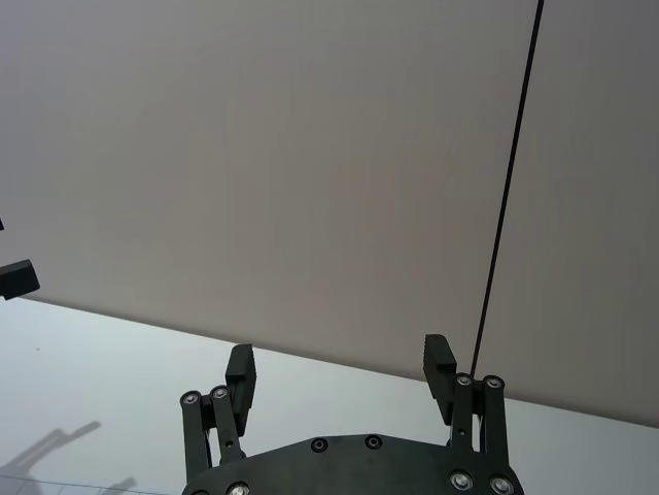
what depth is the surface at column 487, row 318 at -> approx. 45 cm
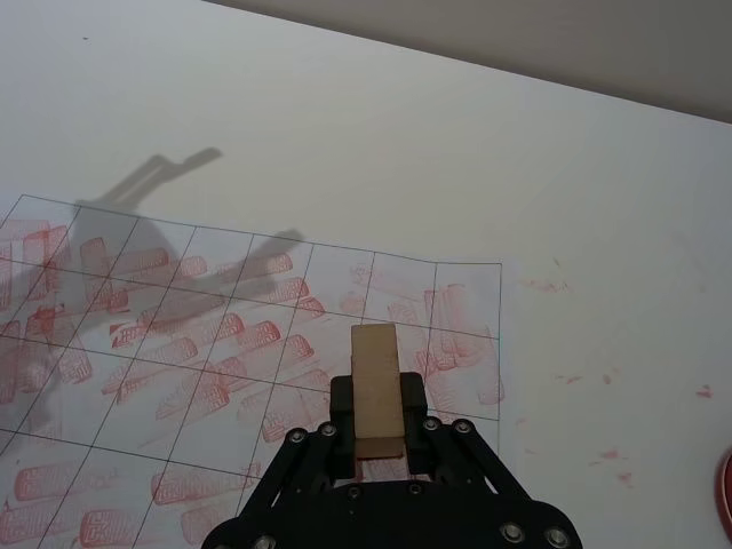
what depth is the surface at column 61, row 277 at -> approx. 23 cm
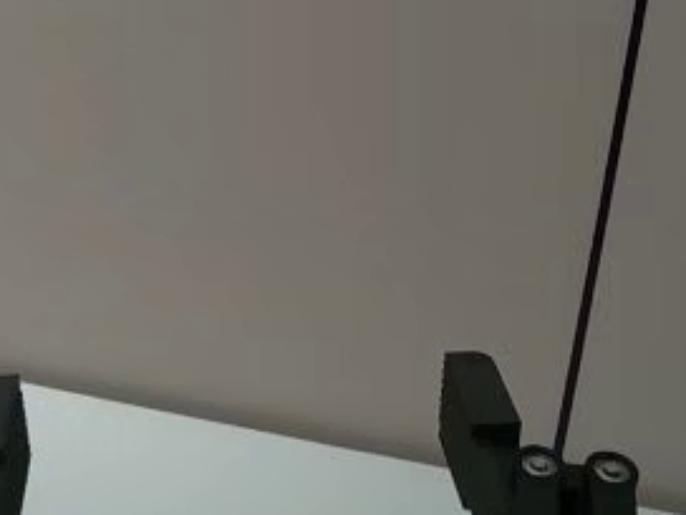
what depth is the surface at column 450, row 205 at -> approx. 46 cm
